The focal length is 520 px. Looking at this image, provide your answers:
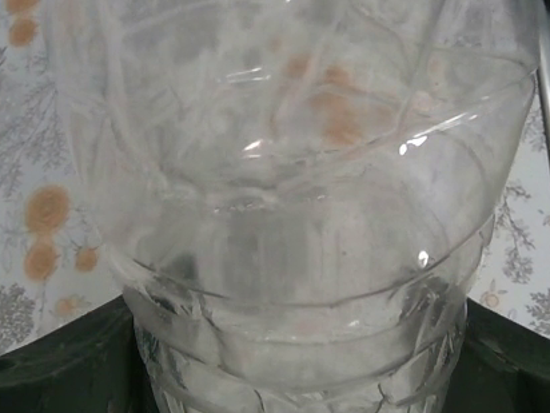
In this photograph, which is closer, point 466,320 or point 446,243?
point 466,320

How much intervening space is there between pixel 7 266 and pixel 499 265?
1.189 feet

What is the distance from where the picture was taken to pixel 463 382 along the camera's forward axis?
3.58 inches

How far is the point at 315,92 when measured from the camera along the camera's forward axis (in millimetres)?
354

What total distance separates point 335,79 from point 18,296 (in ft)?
0.94

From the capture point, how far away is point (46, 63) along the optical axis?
461 millimetres

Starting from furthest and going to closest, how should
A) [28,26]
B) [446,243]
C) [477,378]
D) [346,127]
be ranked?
1. [28,26]
2. [346,127]
3. [446,243]
4. [477,378]

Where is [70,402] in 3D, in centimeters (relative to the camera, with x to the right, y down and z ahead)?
(-2.9, 2.7, 7.4)

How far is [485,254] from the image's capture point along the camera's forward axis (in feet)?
1.08

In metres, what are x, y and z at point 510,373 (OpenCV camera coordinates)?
(0.032, 0.023, 0.069)

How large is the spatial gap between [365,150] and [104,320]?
26.5 centimetres

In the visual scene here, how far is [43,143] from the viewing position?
438 mm

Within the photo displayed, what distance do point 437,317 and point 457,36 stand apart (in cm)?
28.7

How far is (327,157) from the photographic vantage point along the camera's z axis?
344 mm

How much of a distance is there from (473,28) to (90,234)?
31.4 cm

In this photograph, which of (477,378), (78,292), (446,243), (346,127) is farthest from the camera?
(78,292)

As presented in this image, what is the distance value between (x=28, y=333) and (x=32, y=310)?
0.055 feet

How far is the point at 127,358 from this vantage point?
0.10 m

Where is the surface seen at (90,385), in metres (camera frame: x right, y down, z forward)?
(-0.028, 0.027, 0.080)

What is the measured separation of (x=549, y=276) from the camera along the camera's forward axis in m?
0.32

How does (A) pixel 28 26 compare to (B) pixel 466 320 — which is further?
(A) pixel 28 26

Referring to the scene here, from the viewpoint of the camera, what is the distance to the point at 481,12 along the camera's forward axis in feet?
1.14

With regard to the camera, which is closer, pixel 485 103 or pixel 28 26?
pixel 485 103
